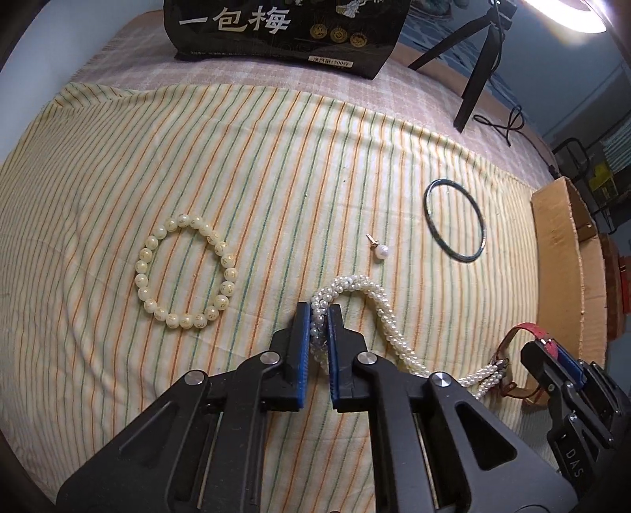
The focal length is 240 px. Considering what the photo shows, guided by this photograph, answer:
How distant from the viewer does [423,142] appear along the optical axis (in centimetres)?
19.0

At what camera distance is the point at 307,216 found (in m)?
0.143

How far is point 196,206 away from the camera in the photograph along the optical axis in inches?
5.06

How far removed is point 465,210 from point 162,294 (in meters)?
0.228

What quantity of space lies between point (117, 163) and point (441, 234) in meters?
0.241

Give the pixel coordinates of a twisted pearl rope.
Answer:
(391,336)

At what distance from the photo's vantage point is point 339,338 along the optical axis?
3.67 inches

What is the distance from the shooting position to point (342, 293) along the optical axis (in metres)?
0.134

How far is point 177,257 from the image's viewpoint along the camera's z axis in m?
0.117

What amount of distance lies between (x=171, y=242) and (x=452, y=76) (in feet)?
1.560

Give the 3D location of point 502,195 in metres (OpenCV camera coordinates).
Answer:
(0.203, -0.059, 0.203)

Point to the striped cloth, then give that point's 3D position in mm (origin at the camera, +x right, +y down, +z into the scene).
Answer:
(237,158), at (-51, -58, 144)

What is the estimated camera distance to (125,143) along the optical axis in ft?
0.416

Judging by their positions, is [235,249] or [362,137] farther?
[362,137]

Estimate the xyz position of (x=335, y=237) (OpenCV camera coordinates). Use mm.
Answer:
(11, -7, 143)

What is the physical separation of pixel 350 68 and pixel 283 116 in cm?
11.8

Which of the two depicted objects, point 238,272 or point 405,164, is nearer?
point 238,272

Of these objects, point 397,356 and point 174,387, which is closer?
point 174,387

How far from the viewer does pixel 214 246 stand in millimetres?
124
